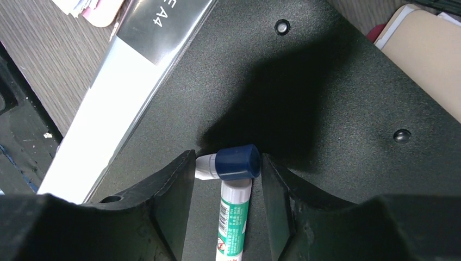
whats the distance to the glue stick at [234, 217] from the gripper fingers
around 1.6 in

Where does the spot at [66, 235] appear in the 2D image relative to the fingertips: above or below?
below

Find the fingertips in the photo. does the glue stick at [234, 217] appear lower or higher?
lower

